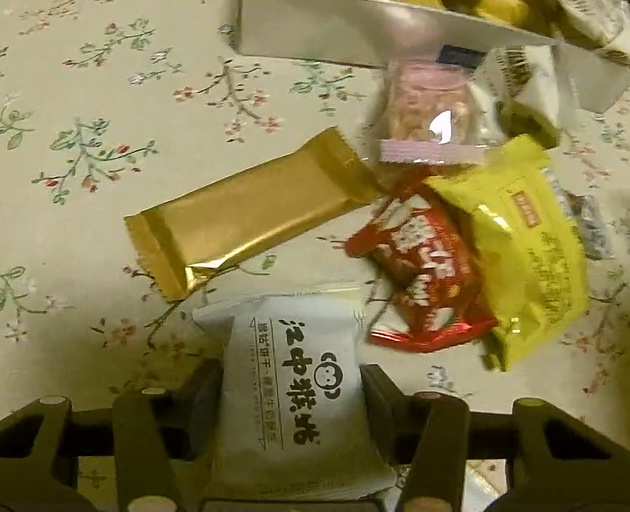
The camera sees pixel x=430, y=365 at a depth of 174 mm.
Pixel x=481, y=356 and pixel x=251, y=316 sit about 96 mm from each other.
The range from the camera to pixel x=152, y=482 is 64 mm.
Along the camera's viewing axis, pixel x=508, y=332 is 170 mm out.
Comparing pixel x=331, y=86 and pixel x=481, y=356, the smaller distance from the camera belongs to pixel x=481, y=356.
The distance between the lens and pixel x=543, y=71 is 186 mm.
